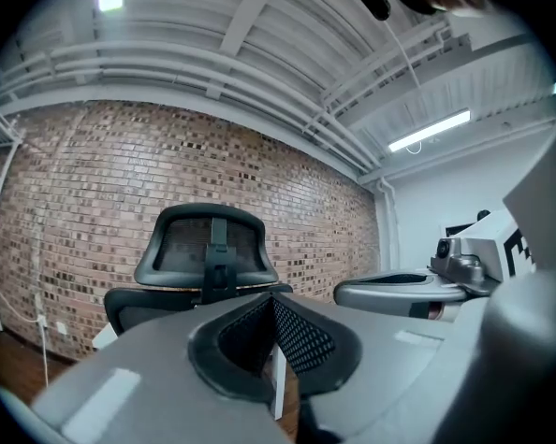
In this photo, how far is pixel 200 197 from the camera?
99.2cm

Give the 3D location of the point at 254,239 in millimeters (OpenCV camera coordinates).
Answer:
(-66, 49, 381)

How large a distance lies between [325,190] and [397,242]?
1.841 m

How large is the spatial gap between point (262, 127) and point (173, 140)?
0.959 meters

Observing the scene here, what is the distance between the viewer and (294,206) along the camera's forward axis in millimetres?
1505

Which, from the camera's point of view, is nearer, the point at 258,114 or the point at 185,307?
the point at 185,307

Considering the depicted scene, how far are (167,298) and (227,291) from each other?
0.421ft

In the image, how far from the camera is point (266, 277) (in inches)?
13.42

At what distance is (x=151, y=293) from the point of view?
0.196m

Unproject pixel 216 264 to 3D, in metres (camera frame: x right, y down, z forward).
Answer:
(-0.112, 0.077, 0.238)

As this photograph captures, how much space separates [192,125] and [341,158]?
2260 millimetres

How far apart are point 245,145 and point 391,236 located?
2922mm

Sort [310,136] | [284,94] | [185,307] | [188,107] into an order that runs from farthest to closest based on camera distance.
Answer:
[310,136] → [284,94] → [188,107] → [185,307]

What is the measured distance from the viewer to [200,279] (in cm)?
23.9

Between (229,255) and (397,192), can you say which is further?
(397,192)

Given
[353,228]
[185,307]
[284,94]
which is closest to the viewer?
[185,307]

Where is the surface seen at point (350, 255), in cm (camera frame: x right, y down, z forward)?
(109.5, 50.3, 197.1)

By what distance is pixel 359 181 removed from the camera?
2535mm

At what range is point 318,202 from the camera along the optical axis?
1.745m

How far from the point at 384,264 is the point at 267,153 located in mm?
3118

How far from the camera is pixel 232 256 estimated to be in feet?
0.849

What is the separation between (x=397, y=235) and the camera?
223.6 centimetres

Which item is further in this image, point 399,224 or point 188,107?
point 399,224
